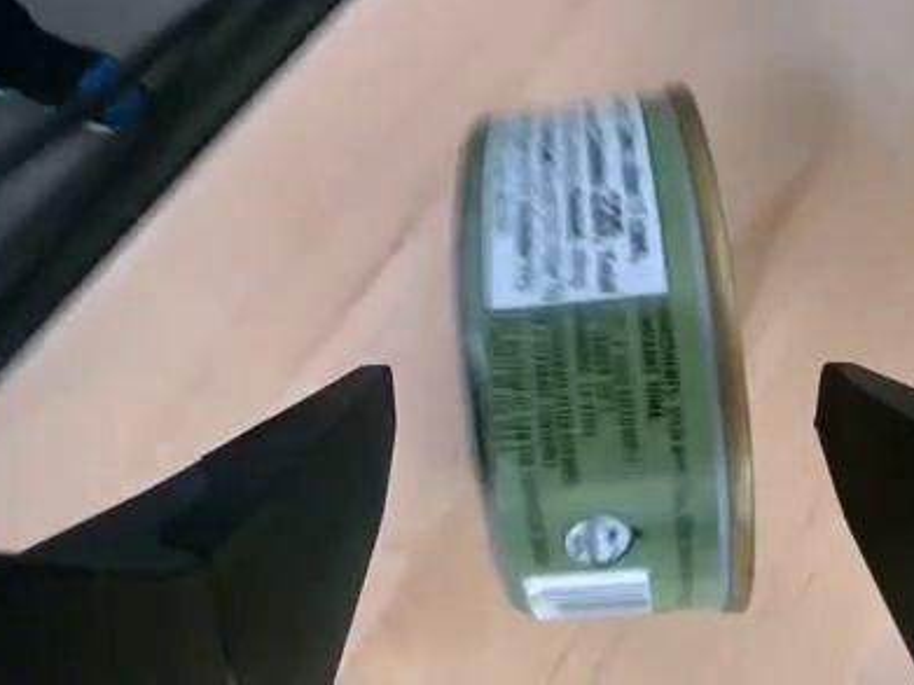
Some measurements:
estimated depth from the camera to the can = 3.9 in
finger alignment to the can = 0.2 in left, 0.7 in up
